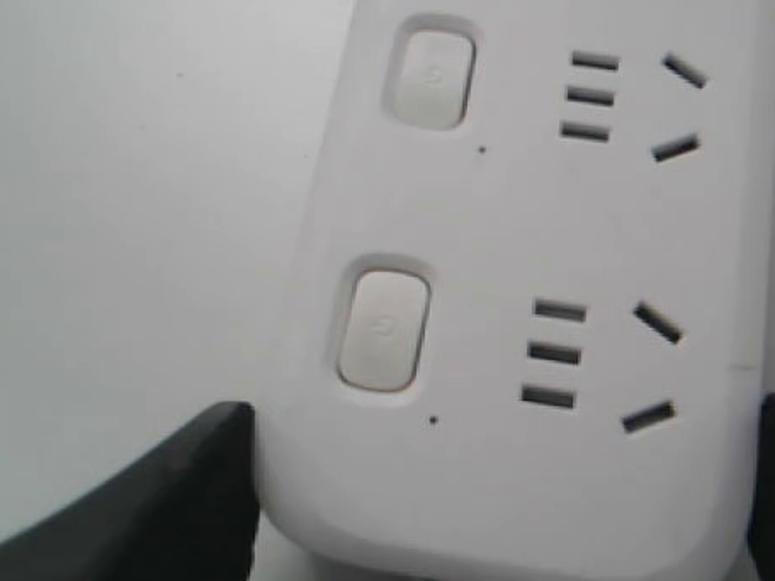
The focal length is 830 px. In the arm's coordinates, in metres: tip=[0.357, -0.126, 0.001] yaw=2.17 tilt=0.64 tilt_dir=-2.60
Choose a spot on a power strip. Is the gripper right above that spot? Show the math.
Power strip: at (519, 325)
Going straight down, the gripper lands at: (500, 495)
Offset right in the image ≈ 0.001 m
Offset up in the image ≈ 0.023 m
Image right, in the arm's axes = (cos(yaw), sin(yaw)) = (cos(2.17), sin(2.17)) = (-0.564, 0.826)
Image up, in the arm's axes = (-sin(yaw), cos(yaw)) = (-0.826, -0.564)
Move = offset right × image right + offset up × image up = 0.001 × (-0.564, 0.826) + 0.023 × (-0.826, -0.564) = (-0.020, -0.012) m
Goal = tip + move = (0.357, -0.126) + (-0.020, -0.012) = (0.337, -0.138) m
Distance to move = √((-0.020)² + (-0.012)²) = 0.023 m
Lined up (within 0.02 m)? 0.023 ≥ 0.02, so no
